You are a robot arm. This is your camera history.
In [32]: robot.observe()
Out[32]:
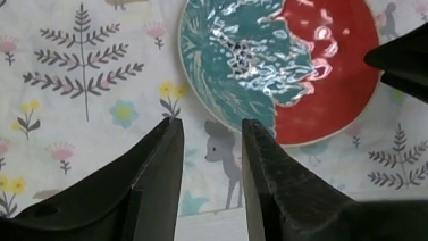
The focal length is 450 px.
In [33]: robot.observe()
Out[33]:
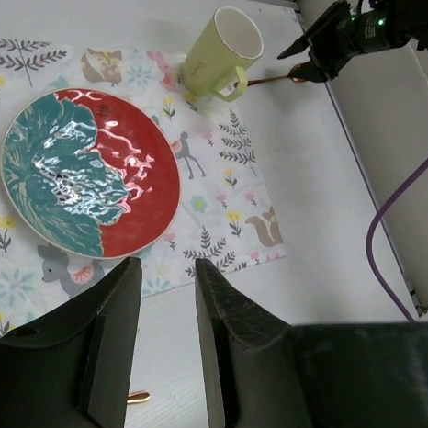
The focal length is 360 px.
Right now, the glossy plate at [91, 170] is 31.3 cm from the gripper tips.
